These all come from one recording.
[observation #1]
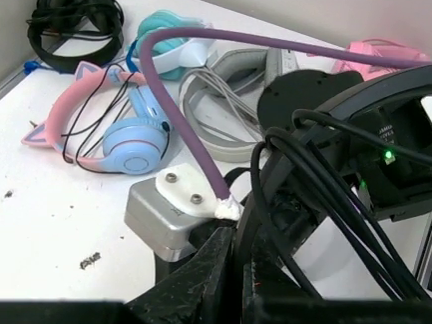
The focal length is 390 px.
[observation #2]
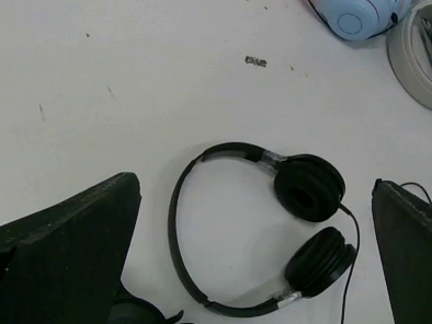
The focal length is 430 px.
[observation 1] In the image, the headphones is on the left.
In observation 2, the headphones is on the right.
